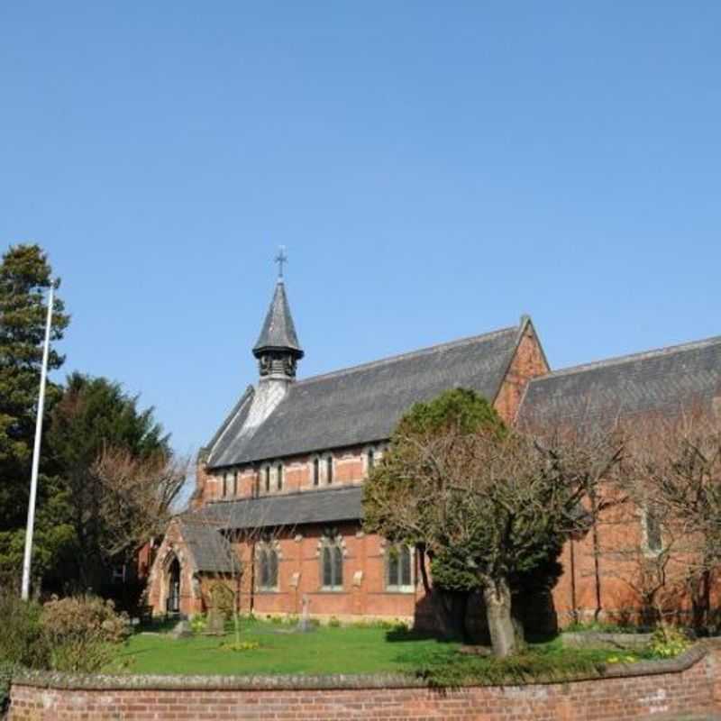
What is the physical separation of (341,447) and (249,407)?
40.2 feet

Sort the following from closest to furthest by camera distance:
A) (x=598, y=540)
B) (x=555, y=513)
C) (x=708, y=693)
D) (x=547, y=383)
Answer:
(x=708, y=693), (x=555, y=513), (x=598, y=540), (x=547, y=383)

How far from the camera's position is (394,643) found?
28.5 metres

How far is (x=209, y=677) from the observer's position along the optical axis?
1445 centimetres

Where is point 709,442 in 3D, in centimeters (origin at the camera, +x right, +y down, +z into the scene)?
(949, 224, 2431)

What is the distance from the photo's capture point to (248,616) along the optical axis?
4194 cm

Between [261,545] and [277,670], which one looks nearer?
[277,670]

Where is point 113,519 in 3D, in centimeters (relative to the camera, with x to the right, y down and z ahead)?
(-1109, 713, 4012)

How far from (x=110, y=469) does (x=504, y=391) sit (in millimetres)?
17698

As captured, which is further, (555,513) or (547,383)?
(547,383)

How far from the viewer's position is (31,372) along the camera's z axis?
31906 millimetres

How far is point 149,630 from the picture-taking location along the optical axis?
36.5 meters

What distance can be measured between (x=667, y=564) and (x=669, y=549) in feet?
14.4

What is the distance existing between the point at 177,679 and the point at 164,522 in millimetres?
28369

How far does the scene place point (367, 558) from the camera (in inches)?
1473

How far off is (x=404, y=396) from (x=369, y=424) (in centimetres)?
214

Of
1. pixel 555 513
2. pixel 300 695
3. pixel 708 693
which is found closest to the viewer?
pixel 300 695

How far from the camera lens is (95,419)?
1658 inches

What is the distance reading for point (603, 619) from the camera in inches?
1164

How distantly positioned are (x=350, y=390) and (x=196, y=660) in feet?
76.4

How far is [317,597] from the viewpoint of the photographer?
39406mm

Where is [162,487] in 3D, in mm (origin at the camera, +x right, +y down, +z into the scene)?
(-9475, 6065, 42875)

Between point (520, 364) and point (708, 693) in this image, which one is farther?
point (520, 364)
